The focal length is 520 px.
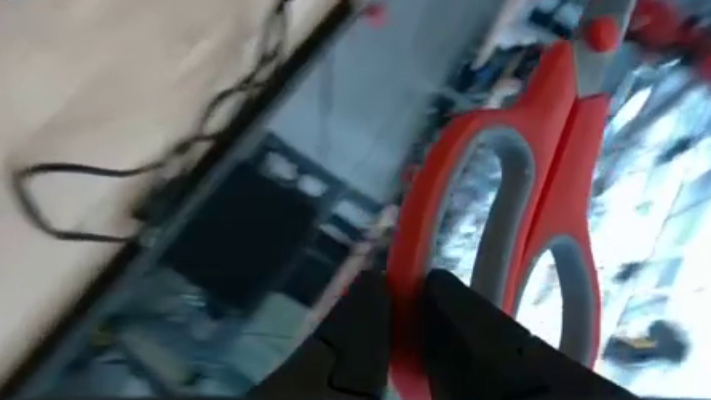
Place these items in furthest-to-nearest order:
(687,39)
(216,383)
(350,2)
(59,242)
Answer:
(216,383) > (350,2) > (59,242) > (687,39)

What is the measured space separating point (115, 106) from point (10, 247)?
0.339 feet

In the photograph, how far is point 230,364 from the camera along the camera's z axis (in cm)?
256.5

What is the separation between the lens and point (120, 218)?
0.39 meters

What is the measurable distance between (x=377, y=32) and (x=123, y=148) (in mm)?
3285

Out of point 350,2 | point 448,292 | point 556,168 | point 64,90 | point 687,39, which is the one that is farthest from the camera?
point 350,2

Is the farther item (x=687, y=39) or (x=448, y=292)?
(x=687, y=39)

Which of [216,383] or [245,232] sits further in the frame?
[216,383]

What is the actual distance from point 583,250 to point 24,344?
394mm

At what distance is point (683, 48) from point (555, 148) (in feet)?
0.78

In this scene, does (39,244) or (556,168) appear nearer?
(556,168)

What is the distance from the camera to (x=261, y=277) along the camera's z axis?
2.17 meters

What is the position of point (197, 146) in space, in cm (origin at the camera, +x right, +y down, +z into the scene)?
(-13.0, -4.4, 42.5)

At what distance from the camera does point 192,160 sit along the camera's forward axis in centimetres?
42.6

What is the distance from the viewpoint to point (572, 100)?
13.7 cm

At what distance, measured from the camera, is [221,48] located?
0.38m

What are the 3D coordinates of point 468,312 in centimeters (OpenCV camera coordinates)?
(1.8, 1.8, 8.1)

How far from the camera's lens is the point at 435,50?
436.6cm

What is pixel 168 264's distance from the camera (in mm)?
2467

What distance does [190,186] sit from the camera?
0.42 metres

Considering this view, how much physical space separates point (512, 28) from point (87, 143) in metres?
2.80

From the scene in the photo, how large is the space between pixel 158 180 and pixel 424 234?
1.130ft

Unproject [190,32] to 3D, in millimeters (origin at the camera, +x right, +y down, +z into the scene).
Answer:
(-107, -108, 334)
